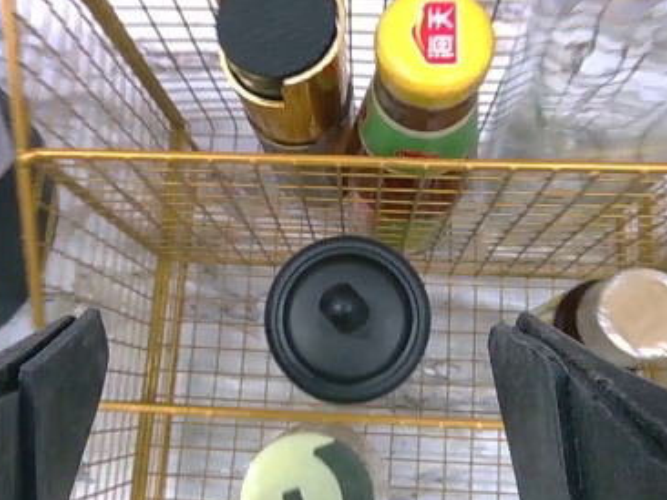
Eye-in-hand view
- Which direction and how far sideways to align the fingertips with the black-topped jar at (279, 8), in inches? Leave out the unit. Positive means right.
= -0.3
- whats the distance to the round black cap at (348, 312) from the gripper fingers
In inches, please. Leave out the unit.
= 3.9
- Project the fingertip-to-black-topped jar at (279, 8) vector onto the approach axis: how long is it, in inches? Leave out the unit.
= 4.4
